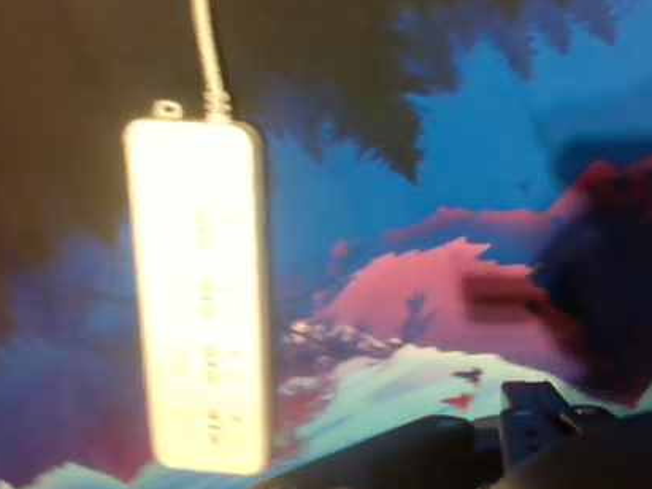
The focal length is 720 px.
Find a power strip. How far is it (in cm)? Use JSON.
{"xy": [195, 161], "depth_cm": 40.5}
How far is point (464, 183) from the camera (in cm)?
42.1
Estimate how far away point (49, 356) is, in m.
0.480
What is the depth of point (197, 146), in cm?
40.2
